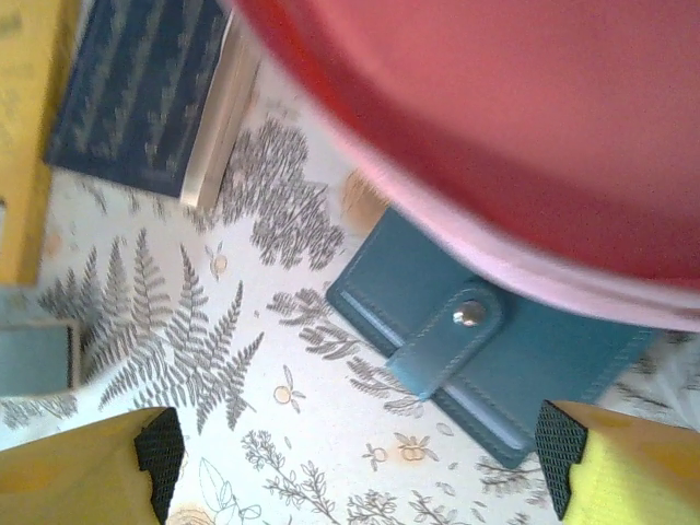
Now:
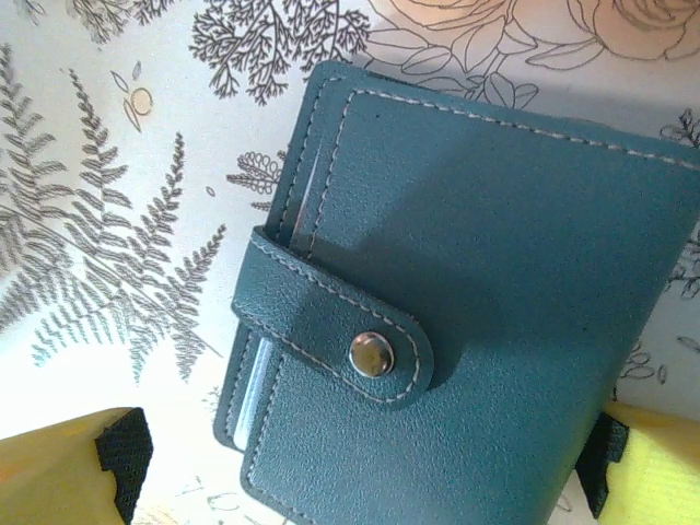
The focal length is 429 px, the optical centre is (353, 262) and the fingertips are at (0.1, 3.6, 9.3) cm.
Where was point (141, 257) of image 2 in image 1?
[211, 350]
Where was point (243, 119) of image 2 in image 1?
[277, 276]
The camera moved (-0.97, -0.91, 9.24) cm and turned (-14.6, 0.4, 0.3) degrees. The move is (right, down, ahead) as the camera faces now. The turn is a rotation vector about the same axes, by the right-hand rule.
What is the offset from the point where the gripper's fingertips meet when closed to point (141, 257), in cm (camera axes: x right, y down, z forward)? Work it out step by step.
In image 1: (211, 350)
Lens distortion: small
Corrected for the turn = (211, 350) rotated by (14.6, -0.4, -0.3) degrees = (211, 240)
Disparity in x = 211 - 141 = 70 px
Pixels from centre = 211 - 353 = -142 px
Depth = (focal length * move right - pixels from centre * move ahead) / disparity = (429 * (-0.97) - (-142) * 9.24) / 70 = (-416.13 - (-1312.08)) / 70 = 895.95 / 70 = 12.8 cm
Right of the camera = (x - centre x) * depth / focal length = (141 - 353) * 12.8 / 429 = -6.3 cm
Down from the camera = (y - centre y) * depth / focal length = (257 - 262) * 12.8 / 429 = -0.1 cm
Offset = (right, down, depth) - fingertips = (-6.3, -0.1, 12.8) - (0.1, 3.6, 9.3) = (-6.4, -3.7, 3.5) cm
Between the fingers? no
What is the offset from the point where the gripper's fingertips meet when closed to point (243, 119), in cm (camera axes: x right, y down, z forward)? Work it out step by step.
In image 1: (277, 276)
Lens distortion: small
Corrected for the turn = (277, 276) rotated by (14.6, -0.4, -0.3) degrees = (272, 165)
Disparity in y = 165 - 119 = 46 px
Pixels from centre = 165 - 262 = -97 px
Depth = (focal length * move down - pixels from centre * move ahead) / disparity = (429 * (-0.91) - (-97) * 9.24) / 46 = (-390.39 - (-896.28)) / 46 = 505.89 / 46 = 11.0 cm
Right of the camera = (x - centre x) * depth / focal length = (243 - 353) * 11.0 / 429 = -2.8 cm
Down from the camera = (y - centre y) * depth / focal length = (119 - 262) * 11.0 / 429 = -3.7 cm
Offset = (right, down, depth) - fingertips = (-2.8, -3.7, 11.0) - (0.1, 3.6, 9.3) = (-2.9, -7.3, 1.7) cm
Between the fingers? no
